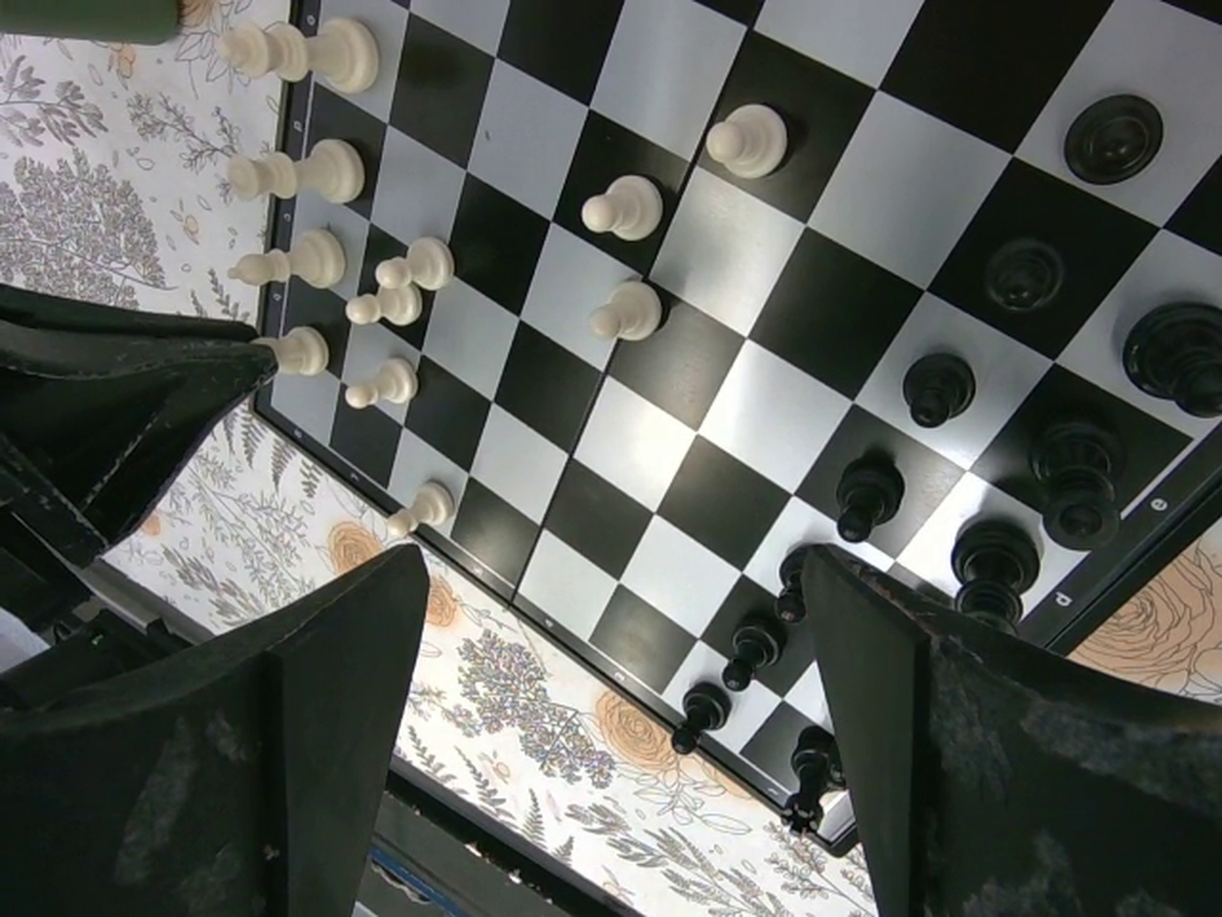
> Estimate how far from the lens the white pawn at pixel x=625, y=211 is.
18 centimeters
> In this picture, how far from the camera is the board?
23 centimeters
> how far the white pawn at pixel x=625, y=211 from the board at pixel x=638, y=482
8 centimeters
